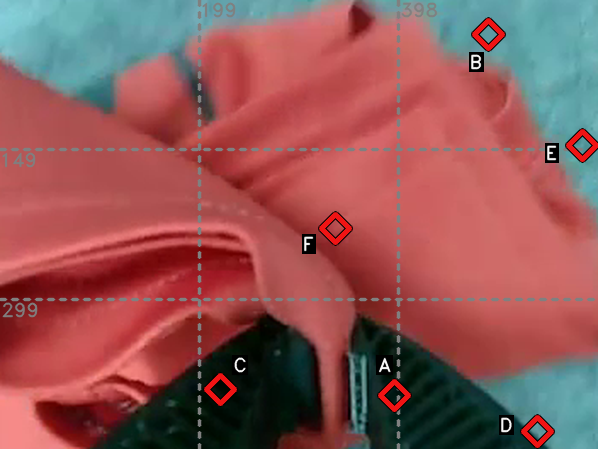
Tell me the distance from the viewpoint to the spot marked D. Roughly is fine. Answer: 0.22 m
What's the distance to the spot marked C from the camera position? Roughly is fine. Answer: 0.11 m
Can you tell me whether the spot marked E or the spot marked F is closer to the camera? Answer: the spot marked F
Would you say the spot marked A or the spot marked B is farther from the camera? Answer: the spot marked B
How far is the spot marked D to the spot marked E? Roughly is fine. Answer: 0.08 m
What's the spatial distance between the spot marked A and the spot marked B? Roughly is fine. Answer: 0.14 m
